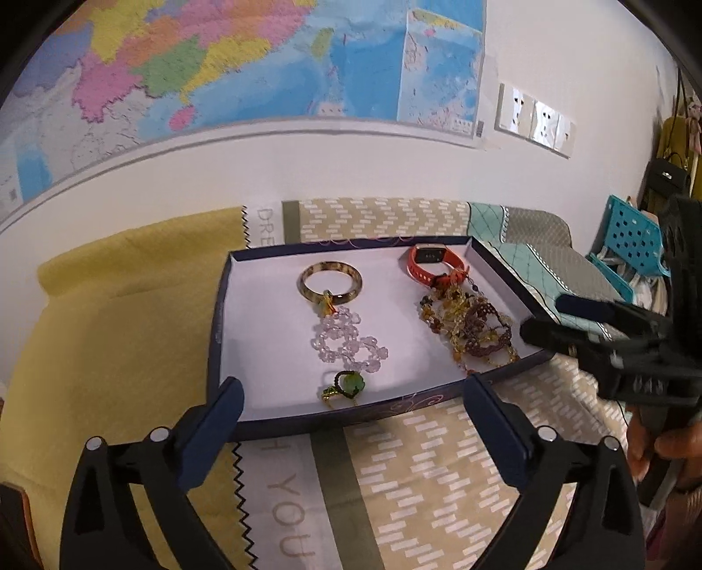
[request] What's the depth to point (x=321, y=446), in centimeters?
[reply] roughly 15.4 cm
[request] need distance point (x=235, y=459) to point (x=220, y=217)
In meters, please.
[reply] roughly 0.284 m
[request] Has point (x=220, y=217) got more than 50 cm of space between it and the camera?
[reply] no
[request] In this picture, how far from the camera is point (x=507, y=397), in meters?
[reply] roughly 0.184 m
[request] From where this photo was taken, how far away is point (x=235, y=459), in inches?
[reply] roughly 5.5 in
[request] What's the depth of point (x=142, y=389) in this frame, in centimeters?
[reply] roughly 16.1 cm
